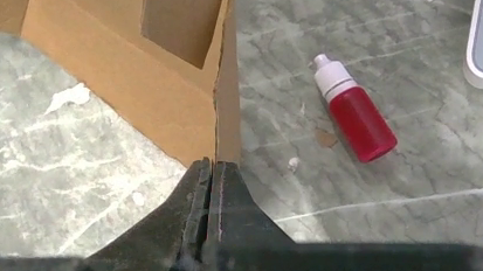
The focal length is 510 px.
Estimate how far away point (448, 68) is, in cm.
25.1
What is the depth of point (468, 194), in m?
0.238
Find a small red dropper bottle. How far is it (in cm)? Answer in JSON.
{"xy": [354, 116], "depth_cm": 24.4}
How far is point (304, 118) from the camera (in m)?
0.271
